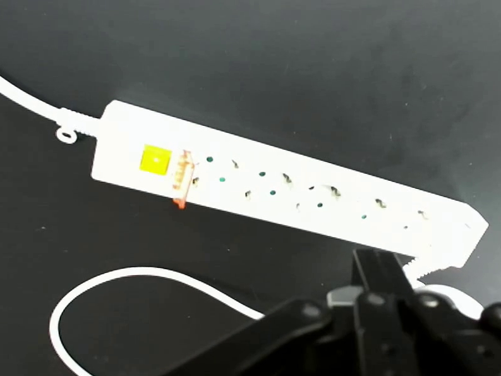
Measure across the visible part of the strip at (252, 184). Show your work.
Actual size ≈ 32.1 cm
Edges: (96, 138), (473, 249)
Size in the image = √((473 − 96)² + (249 − 138)²) = 393 px
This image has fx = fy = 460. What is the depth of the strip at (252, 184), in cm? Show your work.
Depth = focal length × actual size / size in the image = 460 × 32.1 / 393 = 37.6 cm
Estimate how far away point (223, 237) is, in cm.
41.4
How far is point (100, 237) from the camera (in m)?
0.39
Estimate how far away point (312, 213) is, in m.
0.39
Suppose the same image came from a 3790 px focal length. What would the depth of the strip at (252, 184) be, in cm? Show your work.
Depth = focal length × actual size / size in the image = 3790 × 32.1 / 393 = 309.6 cm
